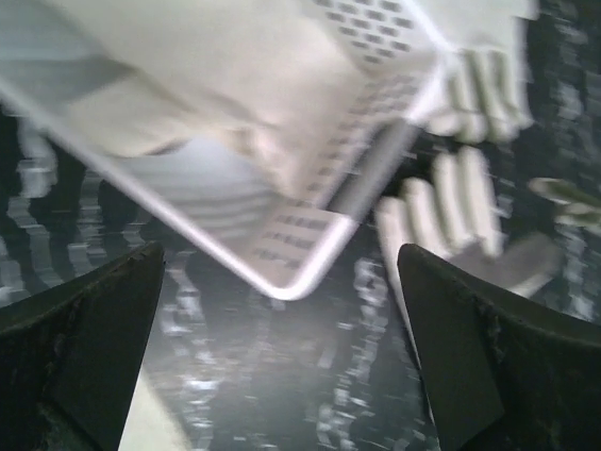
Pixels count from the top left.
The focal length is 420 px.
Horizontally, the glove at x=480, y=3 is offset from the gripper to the right.
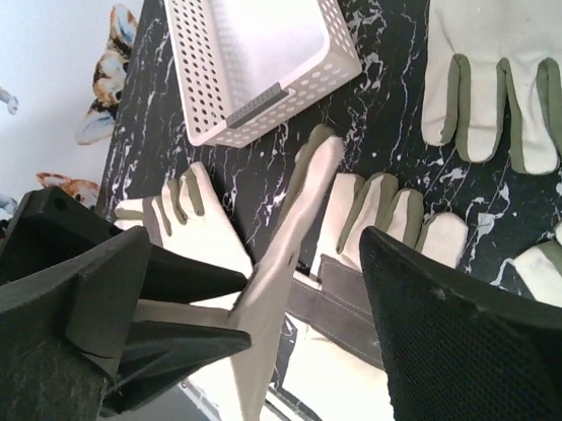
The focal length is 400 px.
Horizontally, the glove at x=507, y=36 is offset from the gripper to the right.
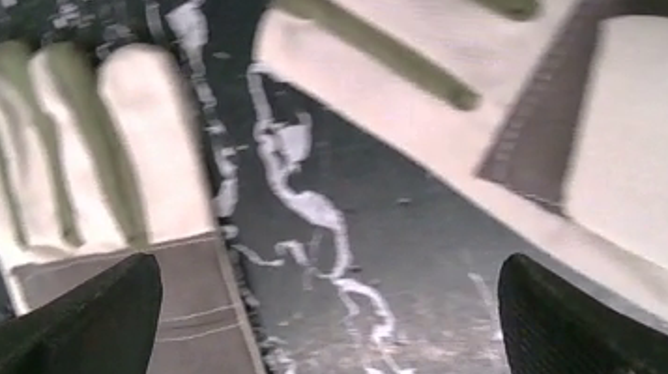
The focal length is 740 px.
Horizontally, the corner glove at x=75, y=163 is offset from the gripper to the left.
